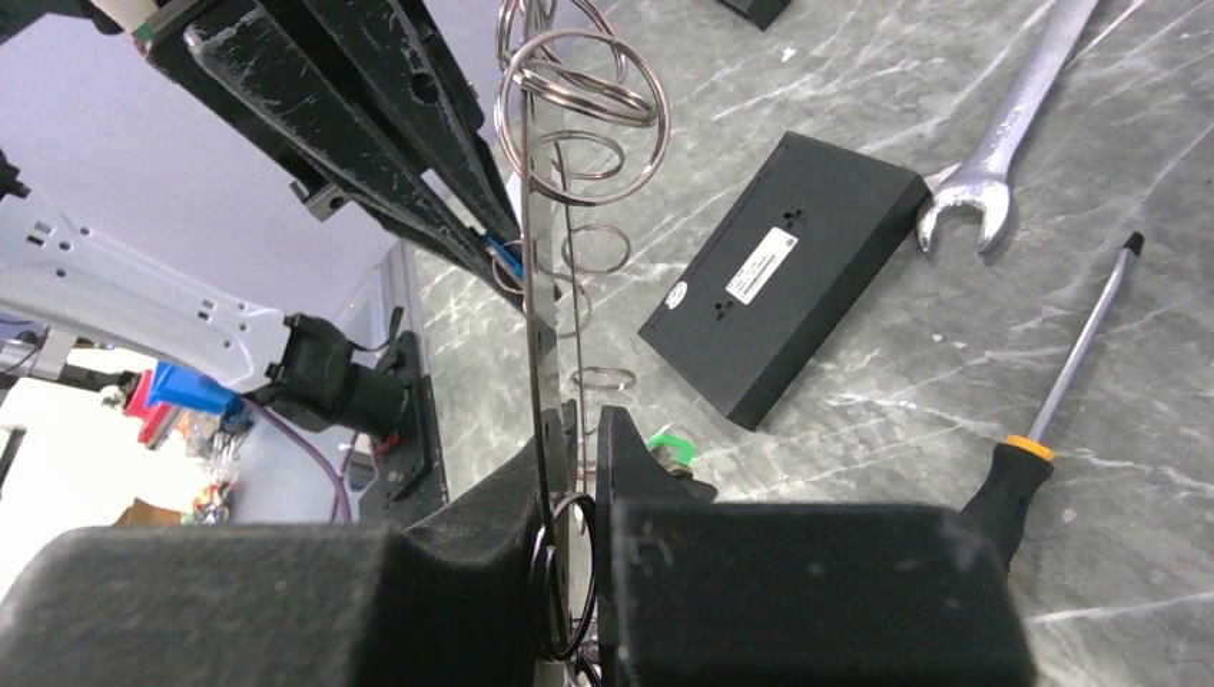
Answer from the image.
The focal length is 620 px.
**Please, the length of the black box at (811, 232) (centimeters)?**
16 cm

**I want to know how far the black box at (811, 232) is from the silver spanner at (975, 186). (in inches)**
3 in

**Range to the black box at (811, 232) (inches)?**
13 in

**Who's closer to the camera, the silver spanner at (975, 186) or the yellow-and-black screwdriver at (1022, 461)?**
The yellow-and-black screwdriver

